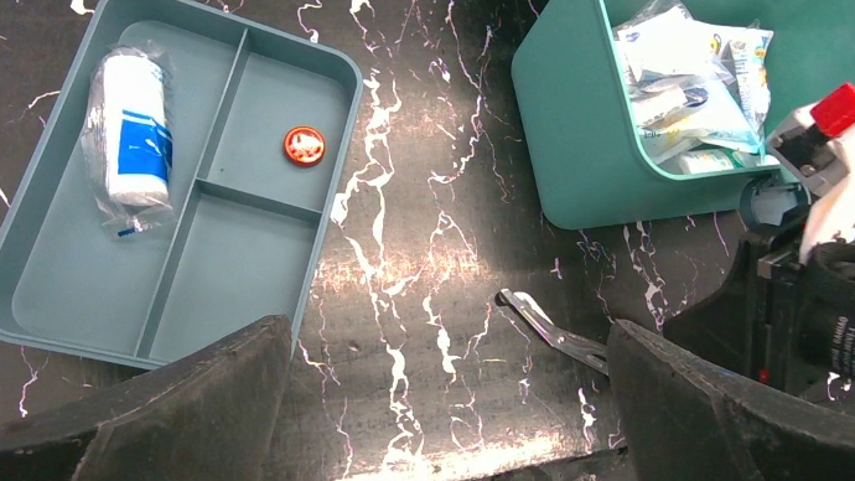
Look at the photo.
Question: As seen from the wrist camera, should the wrapped white bandage roll be pushed left or right so that it lines up with the gripper?
Answer: Right.

Question: To line the gripper up with the small orange-red disc along the image's horizontal axis, should it move left or right?
Answer: Left.

